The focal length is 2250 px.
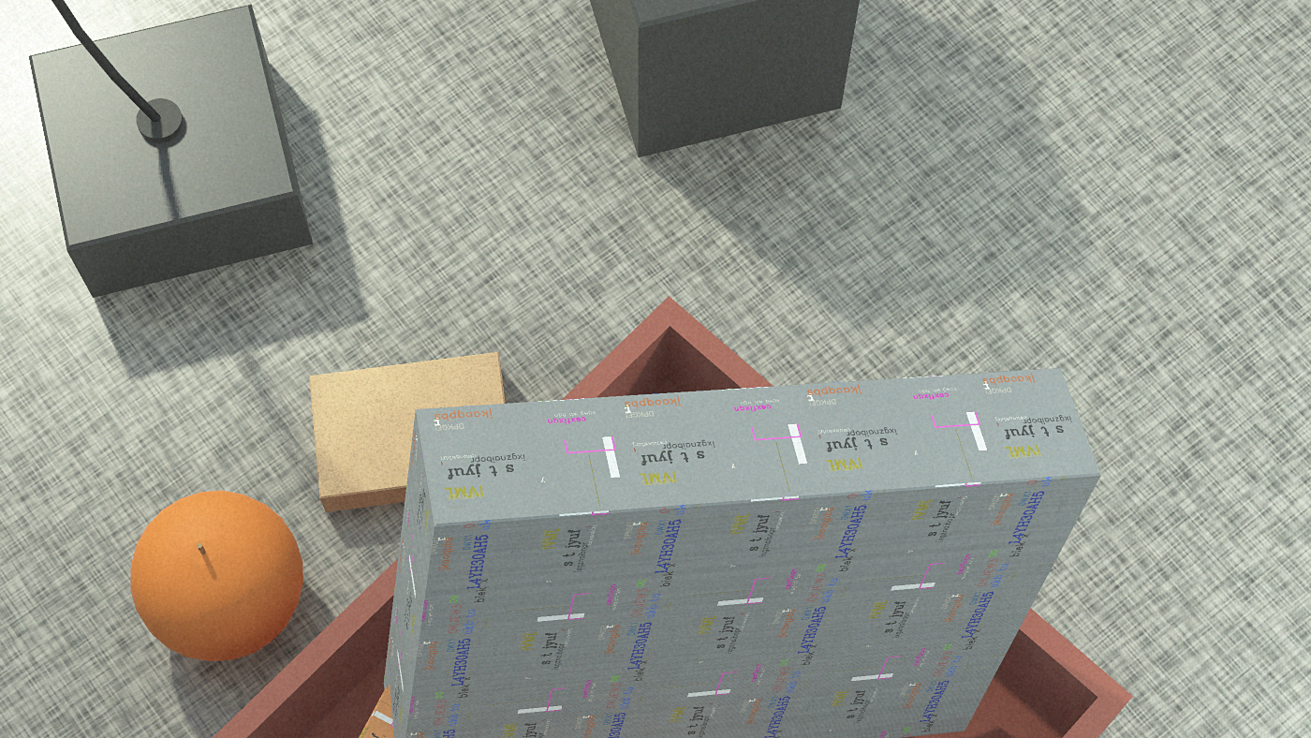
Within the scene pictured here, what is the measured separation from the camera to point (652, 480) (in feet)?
2.853

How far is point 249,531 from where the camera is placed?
3.571ft

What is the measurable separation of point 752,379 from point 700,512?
25.4 centimetres

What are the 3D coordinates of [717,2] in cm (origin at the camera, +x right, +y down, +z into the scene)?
(3.1, -18.3, 112.2)

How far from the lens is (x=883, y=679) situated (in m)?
1.012

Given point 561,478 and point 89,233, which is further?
point 89,233

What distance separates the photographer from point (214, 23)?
1206 millimetres

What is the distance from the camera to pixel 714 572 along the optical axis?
2.980ft

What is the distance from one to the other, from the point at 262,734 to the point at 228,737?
2.1 centimetres

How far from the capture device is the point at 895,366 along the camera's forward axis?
1.202 m

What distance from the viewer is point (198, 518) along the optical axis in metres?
1.088

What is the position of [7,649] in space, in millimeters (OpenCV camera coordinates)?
(-329, 142, 1139)

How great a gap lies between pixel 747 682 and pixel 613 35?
39.7 cm

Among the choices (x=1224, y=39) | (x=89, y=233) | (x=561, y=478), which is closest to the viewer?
(x=561, y=478)

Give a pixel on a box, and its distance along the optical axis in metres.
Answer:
[382,421], 1.163 metres

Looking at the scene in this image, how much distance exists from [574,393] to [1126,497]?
29.8 cm

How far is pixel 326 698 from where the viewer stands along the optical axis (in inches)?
43.46

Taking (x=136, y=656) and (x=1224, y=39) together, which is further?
(x=1224, y=39)
